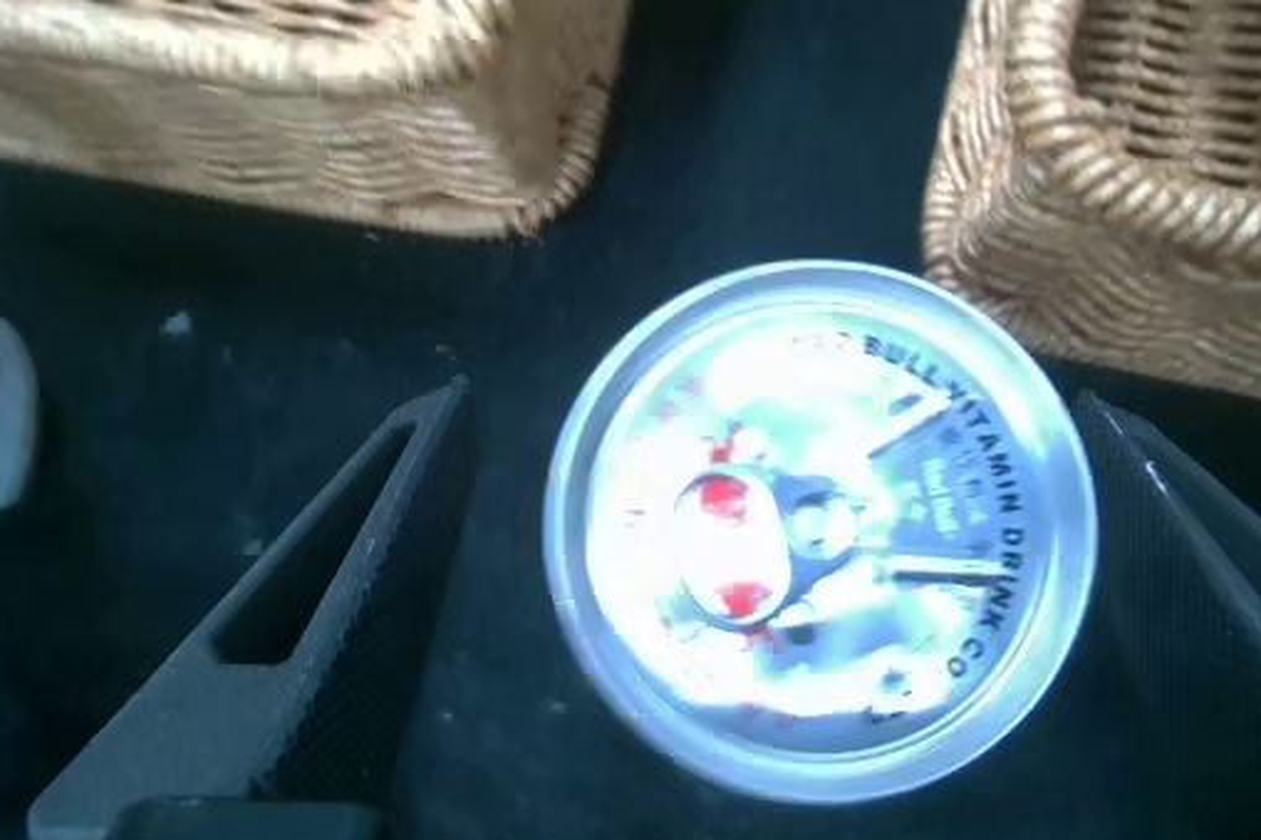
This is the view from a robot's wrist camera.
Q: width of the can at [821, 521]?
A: About 6.0 centimeters
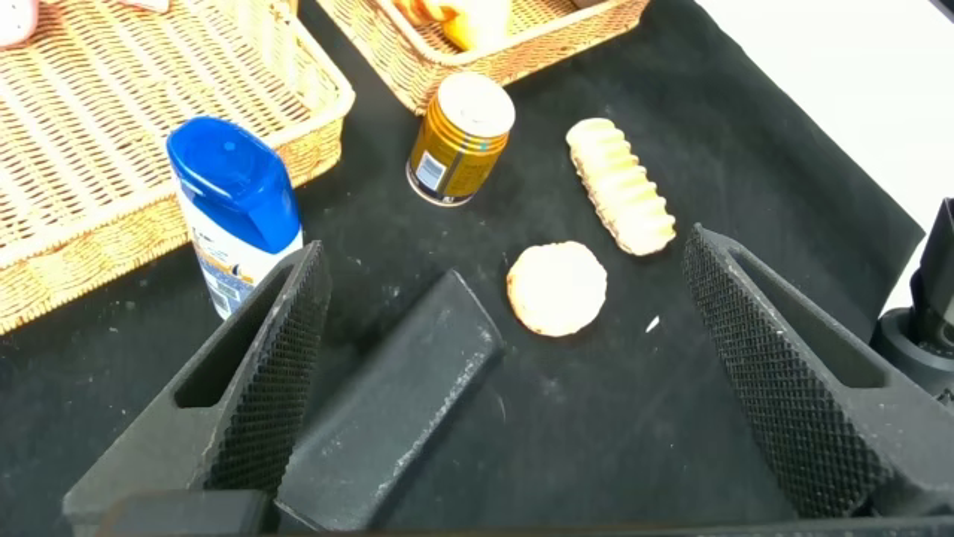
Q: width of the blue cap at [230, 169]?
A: About 3.6 centimeters
